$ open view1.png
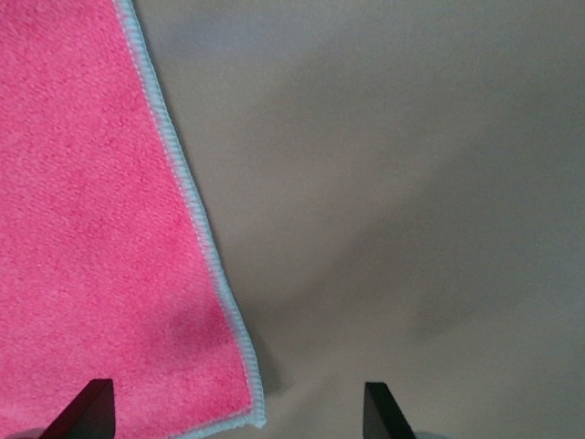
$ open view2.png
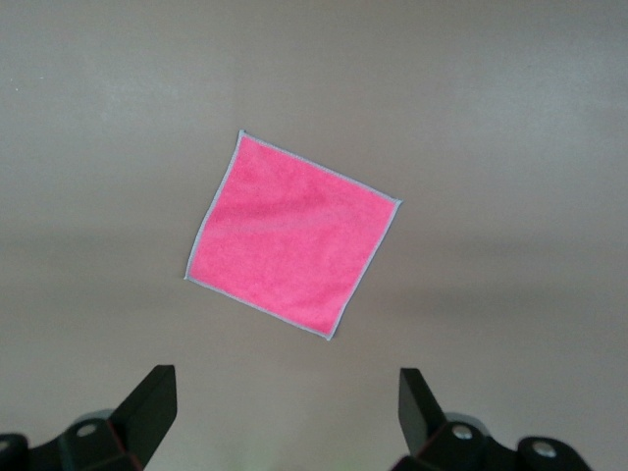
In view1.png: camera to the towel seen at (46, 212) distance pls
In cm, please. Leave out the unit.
16
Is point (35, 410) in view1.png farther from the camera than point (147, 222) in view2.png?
no
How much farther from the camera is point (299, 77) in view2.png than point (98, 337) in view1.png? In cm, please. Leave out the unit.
33
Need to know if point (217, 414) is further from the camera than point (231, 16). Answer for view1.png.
yes
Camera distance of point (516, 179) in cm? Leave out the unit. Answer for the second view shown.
52
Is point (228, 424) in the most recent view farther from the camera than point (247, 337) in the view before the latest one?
yes
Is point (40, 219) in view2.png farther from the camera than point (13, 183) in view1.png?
yes
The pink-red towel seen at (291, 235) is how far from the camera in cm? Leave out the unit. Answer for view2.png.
55
